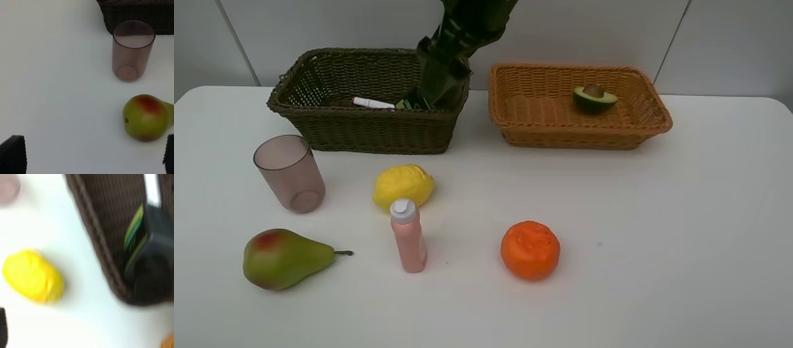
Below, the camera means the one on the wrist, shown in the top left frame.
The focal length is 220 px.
Input: The spot at (73, 82) vs the spot at (119, 152), which is nearer the lens?
Output: spot at (119, 152)
Input: Camera-wise, the spot at (158, 154) or the spot at (112, 87), which is closer?
Output: spot at (158, 154)
Input: What's the camera depth reading for the spot at (121, 61) in centimeters? Digits only.
Output: 32.9
Input: What distance separates the spot at (112, 87) from the spot at (114, 113) in centimeters? Digits only.
Output: 4.9
Input: Work out how far the spot at (114, 113) is from the camera's viewpoint. Measure in centimeters. Digits only.
Output: 34.1
Input: At what distance from the camera does the spot at (123, 39) appear in centimeters? Digits only.
Output: 34.4
